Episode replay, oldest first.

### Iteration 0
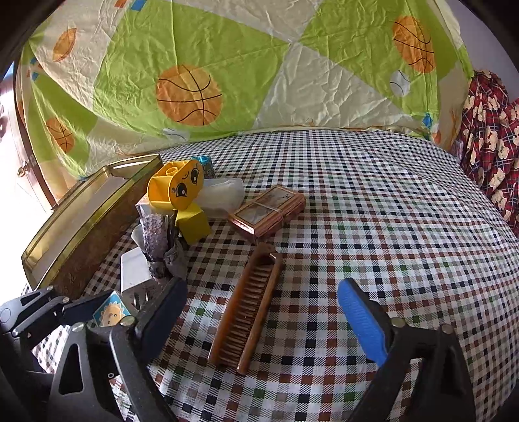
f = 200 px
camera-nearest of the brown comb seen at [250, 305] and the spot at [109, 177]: The brown comb seen at [250, 305]
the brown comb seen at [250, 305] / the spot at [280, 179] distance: 0.18 meters
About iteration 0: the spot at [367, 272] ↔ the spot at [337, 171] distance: 0.17 meters

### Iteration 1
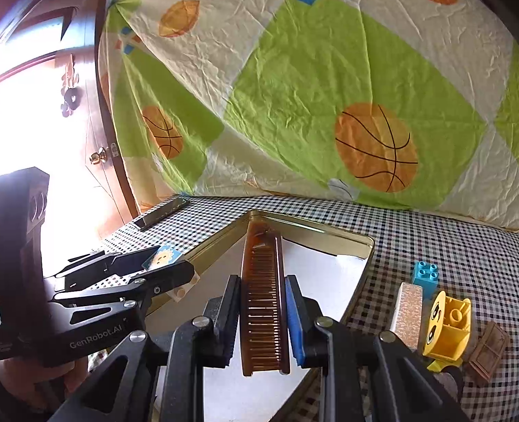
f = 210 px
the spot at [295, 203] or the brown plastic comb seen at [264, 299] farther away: The spot at [295, 203]
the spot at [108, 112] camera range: 0.55 meters

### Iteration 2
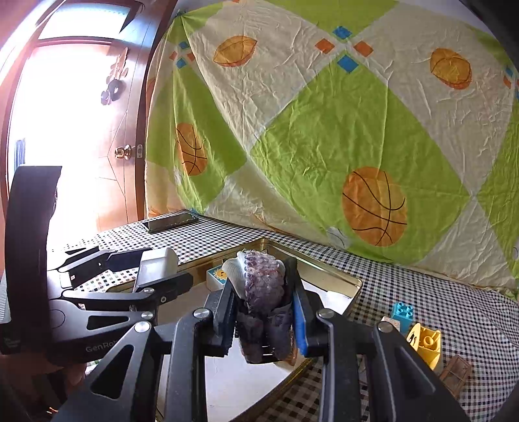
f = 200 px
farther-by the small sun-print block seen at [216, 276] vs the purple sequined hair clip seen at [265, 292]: 0.17 meters

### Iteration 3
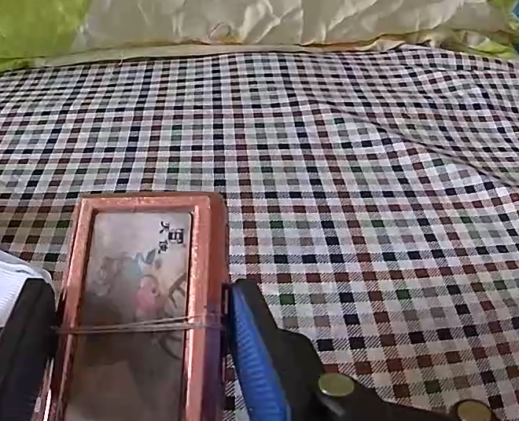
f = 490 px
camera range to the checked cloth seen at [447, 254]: 0.23 meters
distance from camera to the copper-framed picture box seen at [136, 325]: 0.11 meters
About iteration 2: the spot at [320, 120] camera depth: 0.36 meters
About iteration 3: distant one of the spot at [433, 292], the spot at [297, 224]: The spot at [297, 224]

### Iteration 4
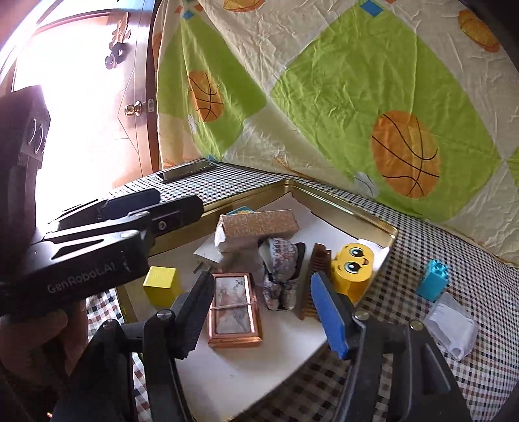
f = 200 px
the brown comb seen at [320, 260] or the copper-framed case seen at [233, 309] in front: The copper-framed case
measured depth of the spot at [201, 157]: 0.59 meters

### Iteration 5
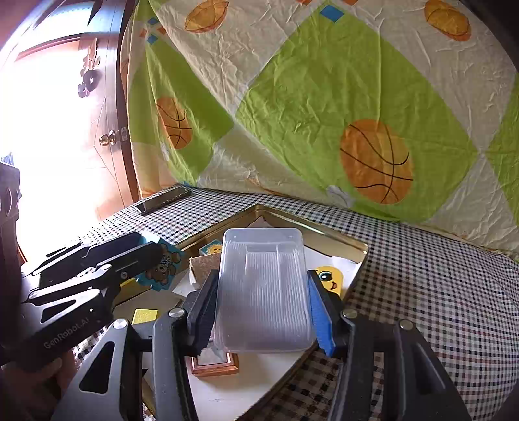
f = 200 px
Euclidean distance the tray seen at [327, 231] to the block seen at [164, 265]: 0.21 meters
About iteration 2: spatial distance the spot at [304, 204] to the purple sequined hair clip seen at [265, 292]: 0.37 meters
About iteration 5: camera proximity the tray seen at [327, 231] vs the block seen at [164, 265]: The block
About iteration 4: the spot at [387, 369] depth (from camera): 0.11 meters
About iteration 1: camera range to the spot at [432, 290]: 0.16 meters
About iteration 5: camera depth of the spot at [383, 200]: 0.34 meters
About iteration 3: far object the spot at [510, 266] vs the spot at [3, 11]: The spot at [3, 11]
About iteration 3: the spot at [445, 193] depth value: 0.27 meters
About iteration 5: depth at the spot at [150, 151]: 0.57 meters
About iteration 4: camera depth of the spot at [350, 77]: 0.27 meters
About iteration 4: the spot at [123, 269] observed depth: 0.06 meters
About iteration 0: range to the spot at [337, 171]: 0.26 meters
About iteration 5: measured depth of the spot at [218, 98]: 0.39 meters
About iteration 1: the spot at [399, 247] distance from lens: 0.27 meters
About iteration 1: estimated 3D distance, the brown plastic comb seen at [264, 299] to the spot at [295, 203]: 0.35 meters
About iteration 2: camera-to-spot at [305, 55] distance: 0.32 meters
